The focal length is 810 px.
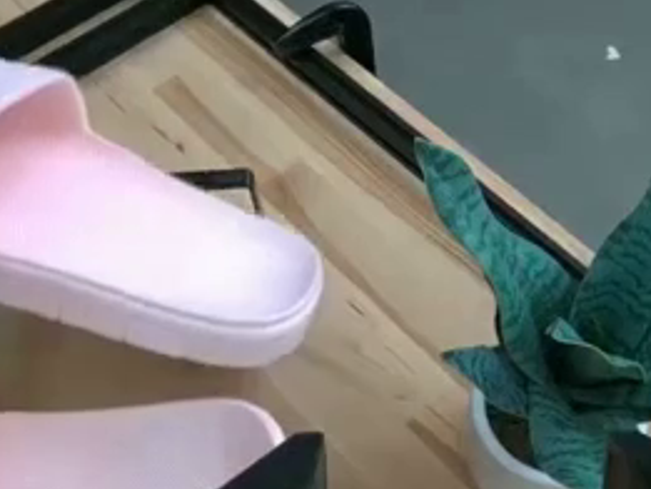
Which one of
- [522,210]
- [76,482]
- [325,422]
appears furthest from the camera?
[522,210]

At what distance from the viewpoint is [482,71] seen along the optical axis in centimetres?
195.9

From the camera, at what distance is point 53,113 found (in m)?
0.354

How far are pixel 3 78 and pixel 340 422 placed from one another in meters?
0.286

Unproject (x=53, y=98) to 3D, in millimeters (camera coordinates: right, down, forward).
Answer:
(-110, -59, 349)

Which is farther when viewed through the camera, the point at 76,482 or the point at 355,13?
the point at 355,13

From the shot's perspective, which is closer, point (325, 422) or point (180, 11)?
point (325, 422)

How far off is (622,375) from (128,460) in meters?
0.220

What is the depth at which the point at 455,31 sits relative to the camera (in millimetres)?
2045

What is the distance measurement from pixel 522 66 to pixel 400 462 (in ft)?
5.346

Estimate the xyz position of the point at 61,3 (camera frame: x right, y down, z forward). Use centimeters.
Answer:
(-22.6, -20.6, 74.4)

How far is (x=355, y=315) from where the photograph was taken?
0.556 meters

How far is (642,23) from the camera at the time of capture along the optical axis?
2.015 metres

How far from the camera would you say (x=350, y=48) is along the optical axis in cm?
69.4

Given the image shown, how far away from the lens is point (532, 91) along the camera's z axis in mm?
1910

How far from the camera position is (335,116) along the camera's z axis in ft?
2.179

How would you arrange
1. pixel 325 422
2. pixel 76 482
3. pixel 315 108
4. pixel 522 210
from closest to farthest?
pixel 76 482
pixel 325 422
pixel 522 210
pixel 315 108

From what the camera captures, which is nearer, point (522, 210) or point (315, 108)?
point (522, 210)

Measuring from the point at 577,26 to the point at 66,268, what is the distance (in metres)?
1.926

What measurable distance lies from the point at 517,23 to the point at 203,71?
1.517m

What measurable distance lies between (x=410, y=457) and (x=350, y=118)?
28.8 cm

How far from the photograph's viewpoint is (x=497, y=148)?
5.967 feet

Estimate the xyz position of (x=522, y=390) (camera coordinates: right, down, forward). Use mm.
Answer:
(90, 66, 358)
